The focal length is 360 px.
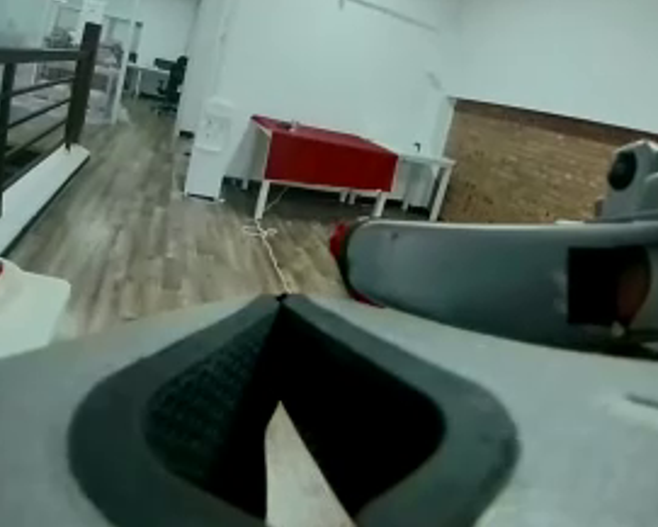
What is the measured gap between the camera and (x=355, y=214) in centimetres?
377.3

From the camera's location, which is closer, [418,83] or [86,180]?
[86,180]

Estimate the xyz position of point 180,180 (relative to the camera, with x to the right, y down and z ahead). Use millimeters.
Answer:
(-1396, -720, 3235)

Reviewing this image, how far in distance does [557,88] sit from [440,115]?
146.3 centimetres

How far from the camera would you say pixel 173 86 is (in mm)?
5434

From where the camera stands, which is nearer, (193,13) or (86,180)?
(86,180)

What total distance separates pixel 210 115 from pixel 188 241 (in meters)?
1.12

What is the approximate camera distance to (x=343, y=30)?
10.167ft

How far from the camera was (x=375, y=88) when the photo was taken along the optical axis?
3537 mm

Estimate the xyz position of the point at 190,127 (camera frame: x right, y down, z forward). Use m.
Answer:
(-1.919, -1.795, 4.572)

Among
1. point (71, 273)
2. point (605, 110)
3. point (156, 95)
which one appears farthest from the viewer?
point (156, 95)

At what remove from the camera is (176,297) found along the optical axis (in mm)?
1825

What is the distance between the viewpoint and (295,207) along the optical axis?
3.48m

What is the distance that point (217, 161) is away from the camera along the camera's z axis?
2.93 meters

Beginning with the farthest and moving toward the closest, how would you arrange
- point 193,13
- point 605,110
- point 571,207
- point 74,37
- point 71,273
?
point 193,13, point 74,37, point 571,207, point 605,110, point 71,273

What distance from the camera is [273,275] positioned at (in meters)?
2.31

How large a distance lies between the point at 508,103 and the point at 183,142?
4.00 metres

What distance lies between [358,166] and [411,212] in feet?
4.88

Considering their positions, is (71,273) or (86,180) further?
(86,180)

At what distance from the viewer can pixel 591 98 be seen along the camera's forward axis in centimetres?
240.3

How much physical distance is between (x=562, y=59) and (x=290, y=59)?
248.2 centimetres

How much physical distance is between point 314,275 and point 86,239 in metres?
1.43

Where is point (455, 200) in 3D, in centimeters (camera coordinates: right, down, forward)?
(138.6, -63.0, 396.0)
